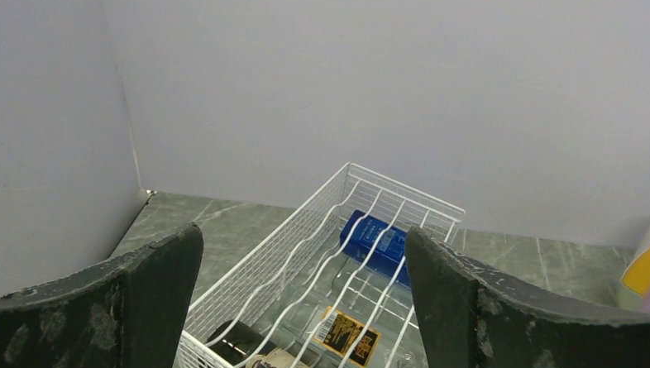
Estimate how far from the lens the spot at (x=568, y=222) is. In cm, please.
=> Roughly 70.8 cm.
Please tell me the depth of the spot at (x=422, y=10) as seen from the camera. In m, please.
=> 0.515 m or so.
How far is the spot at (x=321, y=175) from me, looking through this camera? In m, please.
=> Close to 0.679 m.
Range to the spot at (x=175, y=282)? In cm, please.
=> The spot at (x=175, y=282) sits about 11.7 cm away.
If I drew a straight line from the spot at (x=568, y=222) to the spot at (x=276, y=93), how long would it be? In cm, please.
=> That's roughly 61.7 cm.
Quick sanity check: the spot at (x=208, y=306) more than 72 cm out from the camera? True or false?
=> False.
